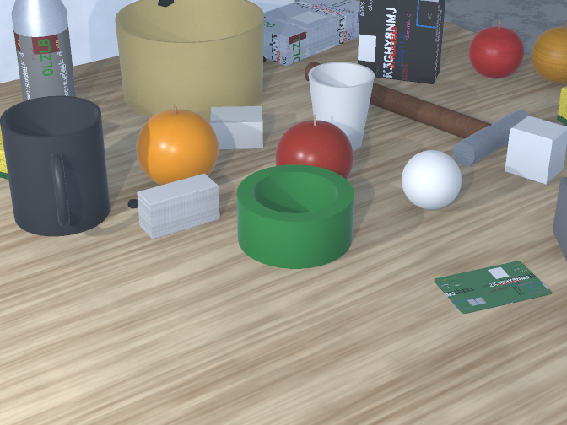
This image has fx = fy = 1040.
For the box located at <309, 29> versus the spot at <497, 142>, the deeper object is the box located at <309, 29>.
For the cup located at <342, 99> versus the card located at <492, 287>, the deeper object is the cup.
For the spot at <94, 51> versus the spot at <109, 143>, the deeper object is the spot at <94, 51>.
